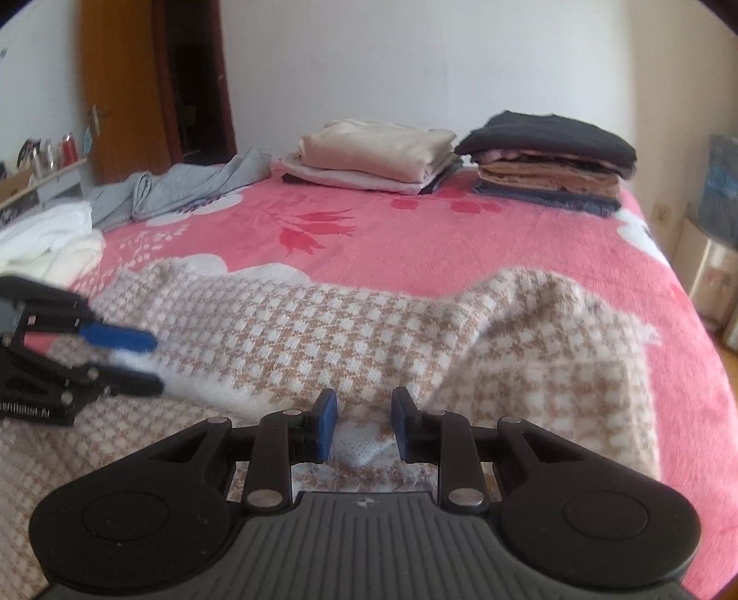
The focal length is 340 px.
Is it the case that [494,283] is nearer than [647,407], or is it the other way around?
[647,407]

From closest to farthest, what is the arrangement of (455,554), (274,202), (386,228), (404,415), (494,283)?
1. (455,554)
2. (404,415)
3. (494,283)
4. (386,228)
5. (274,202)

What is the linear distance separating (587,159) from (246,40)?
1.844 metres

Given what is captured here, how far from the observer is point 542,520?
1.87 inches

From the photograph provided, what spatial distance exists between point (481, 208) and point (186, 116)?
9.541ft

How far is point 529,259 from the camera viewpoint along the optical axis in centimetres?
31.0

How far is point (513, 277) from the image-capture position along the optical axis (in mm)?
203

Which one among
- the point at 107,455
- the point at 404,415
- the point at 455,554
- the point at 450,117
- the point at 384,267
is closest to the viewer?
the point at 455,554

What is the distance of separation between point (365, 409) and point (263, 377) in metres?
0.055

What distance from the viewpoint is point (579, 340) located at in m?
0.159

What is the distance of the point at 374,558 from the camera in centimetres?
4.4

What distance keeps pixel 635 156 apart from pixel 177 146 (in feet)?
9.129

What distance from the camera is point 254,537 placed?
4.6 centimetres

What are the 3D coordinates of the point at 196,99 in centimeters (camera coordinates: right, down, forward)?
(-137.5, -175.1, 211.5)

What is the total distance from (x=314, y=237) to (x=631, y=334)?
33.6 cm

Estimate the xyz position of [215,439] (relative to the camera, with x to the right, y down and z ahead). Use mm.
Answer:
(-37, 30, 75)

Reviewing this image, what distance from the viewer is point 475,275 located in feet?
0.958

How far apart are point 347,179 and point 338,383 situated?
0.448 meters

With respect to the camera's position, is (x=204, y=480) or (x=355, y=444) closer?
(x=204, y=480)

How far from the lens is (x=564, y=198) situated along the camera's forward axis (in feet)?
1.409

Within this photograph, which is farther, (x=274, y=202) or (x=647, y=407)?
(x=274, y=202)

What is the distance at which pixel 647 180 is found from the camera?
946mm

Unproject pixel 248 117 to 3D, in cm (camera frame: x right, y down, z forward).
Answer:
(-66.0, -111.4, 160.0)
